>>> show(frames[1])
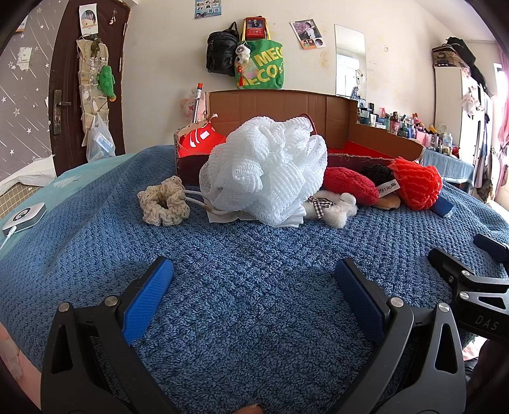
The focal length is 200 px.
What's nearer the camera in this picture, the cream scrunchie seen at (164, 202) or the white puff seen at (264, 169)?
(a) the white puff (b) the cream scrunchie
(a)

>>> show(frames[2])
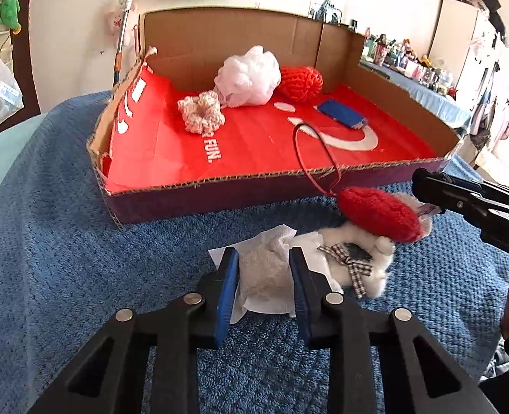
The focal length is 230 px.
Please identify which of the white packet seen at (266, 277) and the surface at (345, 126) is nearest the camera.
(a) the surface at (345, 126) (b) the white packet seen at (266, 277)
(b)

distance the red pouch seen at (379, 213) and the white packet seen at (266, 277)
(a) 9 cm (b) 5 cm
(a)

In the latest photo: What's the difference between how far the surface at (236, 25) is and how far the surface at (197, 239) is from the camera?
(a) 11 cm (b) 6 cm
(a)

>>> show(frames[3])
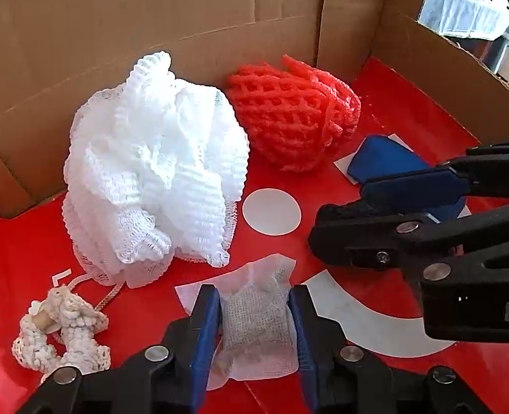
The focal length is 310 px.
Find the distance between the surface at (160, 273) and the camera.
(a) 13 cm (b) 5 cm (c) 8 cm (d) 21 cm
(a)

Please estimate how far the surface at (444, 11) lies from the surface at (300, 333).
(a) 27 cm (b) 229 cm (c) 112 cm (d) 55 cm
(c)

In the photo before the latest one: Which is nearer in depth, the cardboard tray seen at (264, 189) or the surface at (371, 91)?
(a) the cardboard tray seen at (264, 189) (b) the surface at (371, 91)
(a)

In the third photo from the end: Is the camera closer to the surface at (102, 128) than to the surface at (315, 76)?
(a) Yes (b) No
(a)

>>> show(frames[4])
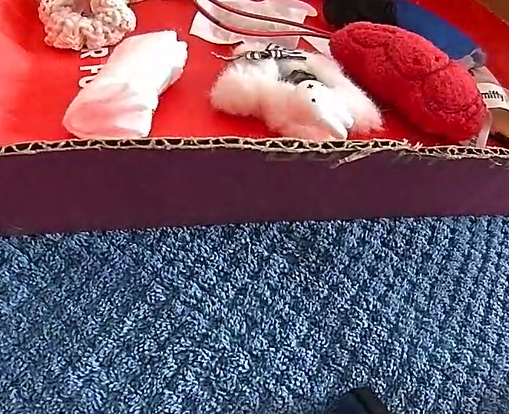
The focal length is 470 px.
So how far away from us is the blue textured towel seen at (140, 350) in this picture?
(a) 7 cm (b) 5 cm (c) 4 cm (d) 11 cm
(d)

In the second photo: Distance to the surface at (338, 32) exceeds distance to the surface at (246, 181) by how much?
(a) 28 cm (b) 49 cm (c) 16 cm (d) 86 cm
(c)

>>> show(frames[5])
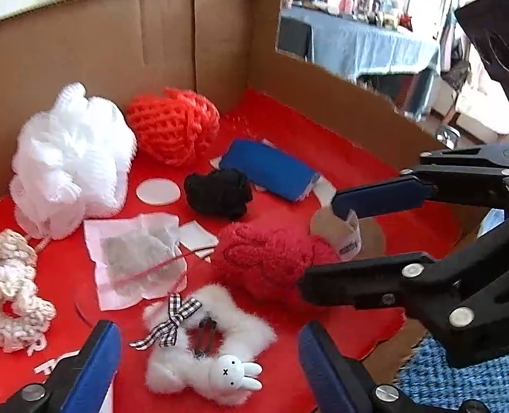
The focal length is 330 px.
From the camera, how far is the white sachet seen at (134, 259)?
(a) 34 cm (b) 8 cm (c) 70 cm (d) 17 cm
(d)

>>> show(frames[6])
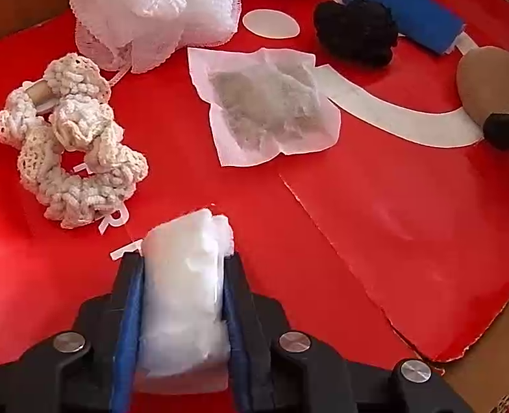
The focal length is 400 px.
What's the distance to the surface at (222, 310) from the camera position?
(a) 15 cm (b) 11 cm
(b)

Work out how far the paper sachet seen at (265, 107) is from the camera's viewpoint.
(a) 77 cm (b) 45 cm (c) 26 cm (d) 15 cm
(d)

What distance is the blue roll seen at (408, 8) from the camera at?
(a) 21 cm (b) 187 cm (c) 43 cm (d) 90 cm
(a)

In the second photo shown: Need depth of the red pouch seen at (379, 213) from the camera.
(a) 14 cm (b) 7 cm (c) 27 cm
(a)

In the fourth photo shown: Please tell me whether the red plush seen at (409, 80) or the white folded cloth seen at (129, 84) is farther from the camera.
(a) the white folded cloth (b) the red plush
(b)

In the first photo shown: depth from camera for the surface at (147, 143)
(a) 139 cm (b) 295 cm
(a)

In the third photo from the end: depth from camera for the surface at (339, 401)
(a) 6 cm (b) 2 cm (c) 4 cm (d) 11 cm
(d)

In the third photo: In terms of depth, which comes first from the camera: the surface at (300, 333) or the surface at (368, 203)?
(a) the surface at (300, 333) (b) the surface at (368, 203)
(a)

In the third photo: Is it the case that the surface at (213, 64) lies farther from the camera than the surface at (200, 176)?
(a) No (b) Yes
(b)

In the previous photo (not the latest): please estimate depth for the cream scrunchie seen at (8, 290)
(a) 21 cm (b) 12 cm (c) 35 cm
(b)

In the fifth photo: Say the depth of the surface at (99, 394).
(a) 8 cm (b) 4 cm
(a)

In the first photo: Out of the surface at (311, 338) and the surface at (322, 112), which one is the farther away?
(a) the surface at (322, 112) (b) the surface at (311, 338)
(a)

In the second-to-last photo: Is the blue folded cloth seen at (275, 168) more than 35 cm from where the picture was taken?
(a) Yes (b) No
(b)

